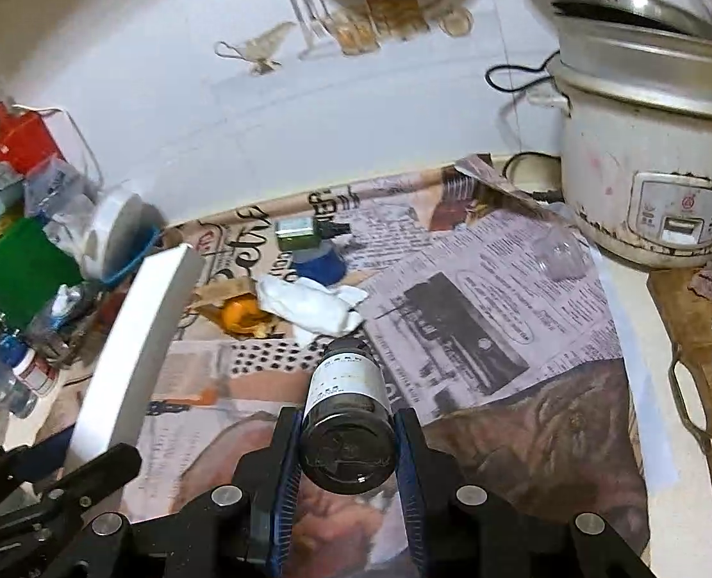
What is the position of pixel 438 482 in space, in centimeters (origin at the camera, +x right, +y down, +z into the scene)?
(1.9, 4.3, 7.9)

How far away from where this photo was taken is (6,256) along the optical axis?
0.50 metres

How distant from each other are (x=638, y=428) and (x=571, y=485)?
0.08m

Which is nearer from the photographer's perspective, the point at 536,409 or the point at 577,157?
the point at 536,409

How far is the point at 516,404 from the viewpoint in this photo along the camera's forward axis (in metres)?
0.30

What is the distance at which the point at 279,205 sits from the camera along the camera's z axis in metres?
0.65

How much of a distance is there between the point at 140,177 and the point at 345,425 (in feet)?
2.45

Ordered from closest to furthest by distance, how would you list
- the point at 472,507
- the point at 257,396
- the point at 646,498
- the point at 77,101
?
the point at 472,507, the point at 646,498, the point at 257,396, the point at 77,101

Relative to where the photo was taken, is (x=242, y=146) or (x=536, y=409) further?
(x=242, y=146)

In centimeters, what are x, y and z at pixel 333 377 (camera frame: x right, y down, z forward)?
(-0.7, 2.8, 12.3)

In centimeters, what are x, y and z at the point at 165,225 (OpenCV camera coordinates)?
(-39.1, -13.7, 74.2)

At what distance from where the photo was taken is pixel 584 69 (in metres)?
0.28

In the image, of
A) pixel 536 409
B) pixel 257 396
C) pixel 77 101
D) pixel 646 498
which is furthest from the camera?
pixel 77 101

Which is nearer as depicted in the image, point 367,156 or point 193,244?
point 367,156

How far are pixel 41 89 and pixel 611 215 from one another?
96.2 cm

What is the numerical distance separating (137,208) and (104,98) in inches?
9.18

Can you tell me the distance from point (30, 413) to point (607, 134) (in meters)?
0.89

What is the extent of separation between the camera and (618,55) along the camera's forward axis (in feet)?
0.78

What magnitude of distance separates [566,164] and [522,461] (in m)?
0.33

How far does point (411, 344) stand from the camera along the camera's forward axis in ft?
1.25

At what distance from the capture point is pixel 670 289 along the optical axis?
0.31 m

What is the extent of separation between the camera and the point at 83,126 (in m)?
0.59

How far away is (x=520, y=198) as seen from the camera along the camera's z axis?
0.49 metres
